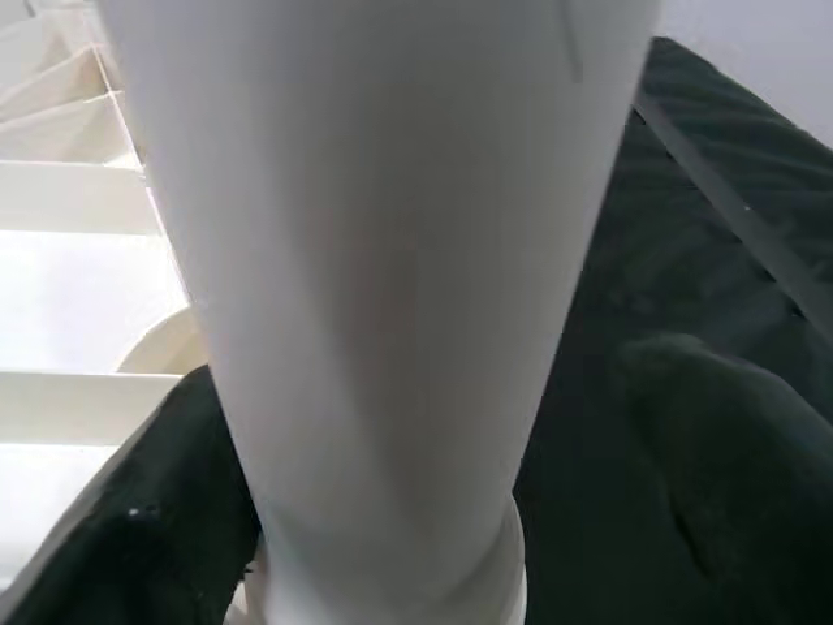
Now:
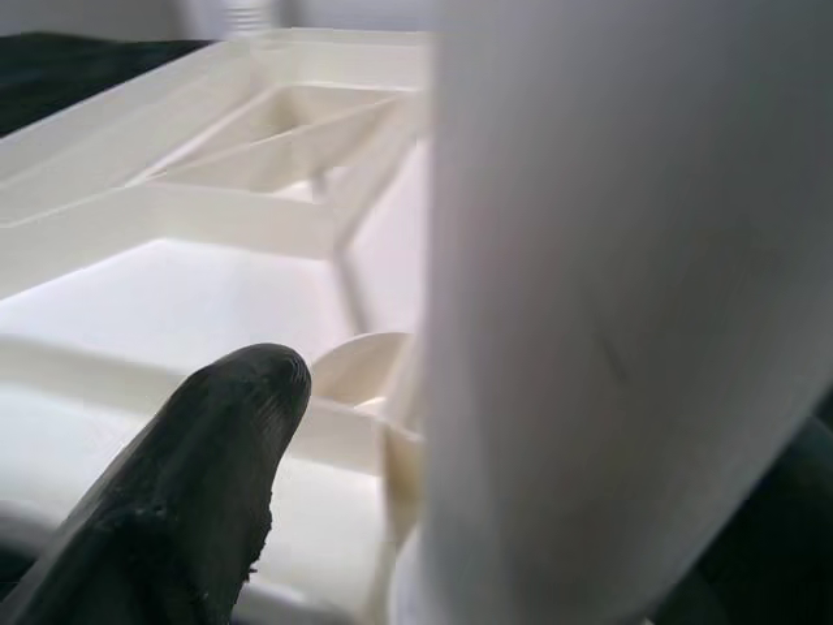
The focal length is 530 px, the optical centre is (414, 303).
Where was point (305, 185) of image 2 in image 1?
[125, 155]
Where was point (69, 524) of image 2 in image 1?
on the gripper
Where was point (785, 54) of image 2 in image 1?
out of view
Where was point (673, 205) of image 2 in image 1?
out of view
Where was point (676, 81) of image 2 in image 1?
out of view
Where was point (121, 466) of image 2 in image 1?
on the gripper
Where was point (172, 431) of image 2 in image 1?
on the gripper
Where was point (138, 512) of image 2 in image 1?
on the gripper
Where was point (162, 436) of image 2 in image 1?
on the gripper
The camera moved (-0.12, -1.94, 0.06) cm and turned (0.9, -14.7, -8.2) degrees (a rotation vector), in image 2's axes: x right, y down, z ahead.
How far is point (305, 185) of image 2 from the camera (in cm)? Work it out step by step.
Same point in image 1: (125, 155)
Lens distortion: small
With the camera's turn undone = (125, 155) rotated by (-0.9, 14.7, 8.2) degrees = (304, 150)
Disparity in y = 150 - 185 = -35 px
Pixels from centre = 150 - 303 = -153 px
Depth = (focal length · move down - pixels from centre · move ahead) / disparity = (530 · (-1.94) - (-153) · 0.06) / (-35) = (-1028.2 - (-9.18)) / (-35) = -1019.02 / (-35) = 29.1 cm
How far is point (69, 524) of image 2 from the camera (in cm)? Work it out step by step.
Same point in image 1: it moves with the camera, so can't triangulate
Depth ≈ 5.9 cm
